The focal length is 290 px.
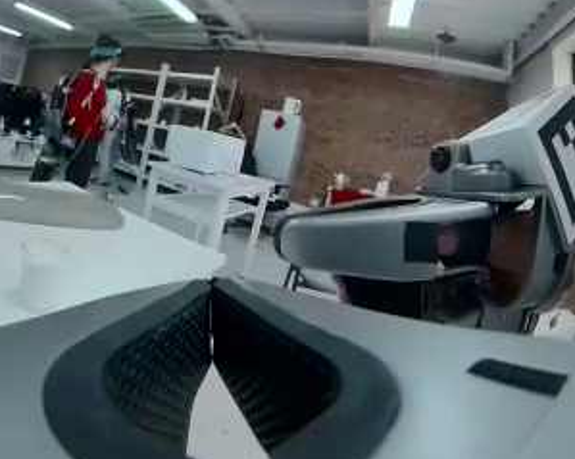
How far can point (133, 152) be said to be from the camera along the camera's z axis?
4103 millimetres

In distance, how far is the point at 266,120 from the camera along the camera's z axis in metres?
3.62

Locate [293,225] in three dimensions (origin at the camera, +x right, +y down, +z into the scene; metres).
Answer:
(0.003, -0.002, 0.155)

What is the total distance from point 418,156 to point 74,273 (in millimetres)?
4195

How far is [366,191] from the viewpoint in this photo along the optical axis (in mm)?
4081

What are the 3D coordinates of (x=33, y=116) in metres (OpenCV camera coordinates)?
(-4.457, -1.743, 3.621)

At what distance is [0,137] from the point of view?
7.727ft

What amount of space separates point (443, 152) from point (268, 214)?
3583mm

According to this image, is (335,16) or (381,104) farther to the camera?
(381,104)

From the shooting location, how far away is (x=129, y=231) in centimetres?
64.3

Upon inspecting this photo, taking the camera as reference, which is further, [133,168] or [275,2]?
[133,168]

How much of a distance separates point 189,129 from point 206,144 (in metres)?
0.17

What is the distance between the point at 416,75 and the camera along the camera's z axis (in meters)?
3.66

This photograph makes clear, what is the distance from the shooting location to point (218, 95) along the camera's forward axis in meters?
4.15

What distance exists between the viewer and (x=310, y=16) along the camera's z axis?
326.6 cm

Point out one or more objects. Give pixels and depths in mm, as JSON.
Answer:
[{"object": "cup", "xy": [45, 269], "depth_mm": 282}]

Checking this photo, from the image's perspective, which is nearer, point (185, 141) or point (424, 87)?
point (185, 141)

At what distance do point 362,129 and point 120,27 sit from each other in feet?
14.97
